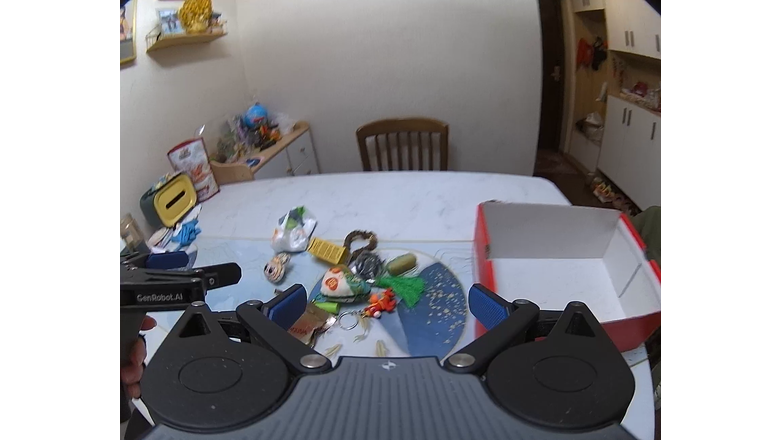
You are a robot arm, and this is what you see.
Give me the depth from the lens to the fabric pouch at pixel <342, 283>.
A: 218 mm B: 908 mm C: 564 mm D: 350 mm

D

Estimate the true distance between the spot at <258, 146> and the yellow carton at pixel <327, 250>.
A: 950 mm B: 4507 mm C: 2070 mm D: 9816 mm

A

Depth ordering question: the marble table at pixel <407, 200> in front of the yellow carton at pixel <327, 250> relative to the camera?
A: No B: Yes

A

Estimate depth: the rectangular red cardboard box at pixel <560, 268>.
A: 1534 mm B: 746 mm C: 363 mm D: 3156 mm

C

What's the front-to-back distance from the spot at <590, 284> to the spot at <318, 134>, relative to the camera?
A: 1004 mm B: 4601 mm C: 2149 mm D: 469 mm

A

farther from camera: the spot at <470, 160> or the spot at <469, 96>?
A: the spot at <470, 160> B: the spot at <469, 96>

A

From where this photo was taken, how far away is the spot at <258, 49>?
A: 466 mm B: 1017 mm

B

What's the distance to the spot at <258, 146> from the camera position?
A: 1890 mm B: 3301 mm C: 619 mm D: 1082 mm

D

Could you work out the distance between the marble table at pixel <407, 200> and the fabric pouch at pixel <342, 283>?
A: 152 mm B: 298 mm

B

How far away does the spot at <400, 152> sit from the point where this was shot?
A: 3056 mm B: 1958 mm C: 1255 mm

C

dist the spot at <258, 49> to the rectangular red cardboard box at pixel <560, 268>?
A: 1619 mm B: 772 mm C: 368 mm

A

